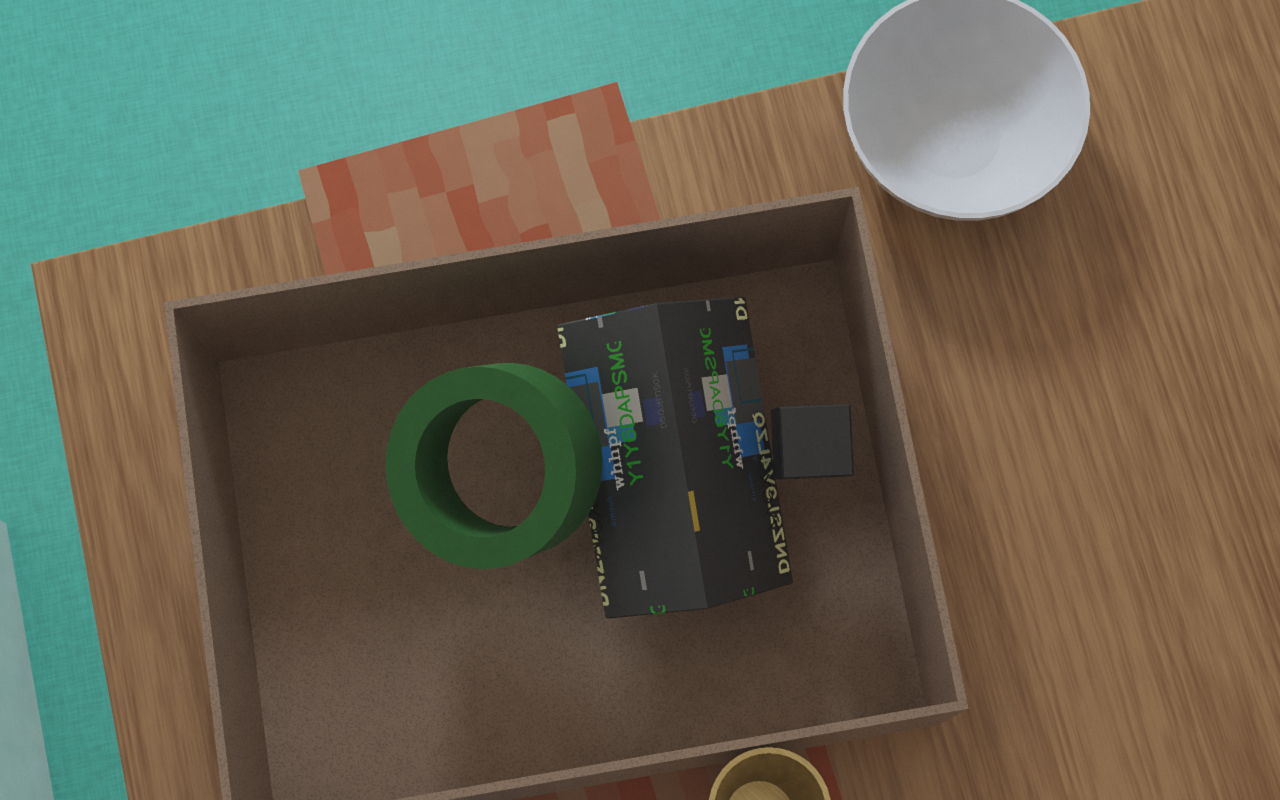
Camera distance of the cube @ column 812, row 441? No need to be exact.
109 cm
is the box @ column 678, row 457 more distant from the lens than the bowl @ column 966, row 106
no
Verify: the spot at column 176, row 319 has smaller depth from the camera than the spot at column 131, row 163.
yes
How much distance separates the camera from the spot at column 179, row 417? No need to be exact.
108 cm
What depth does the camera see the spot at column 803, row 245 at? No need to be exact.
118 cm
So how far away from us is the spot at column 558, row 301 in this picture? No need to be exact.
121 cm
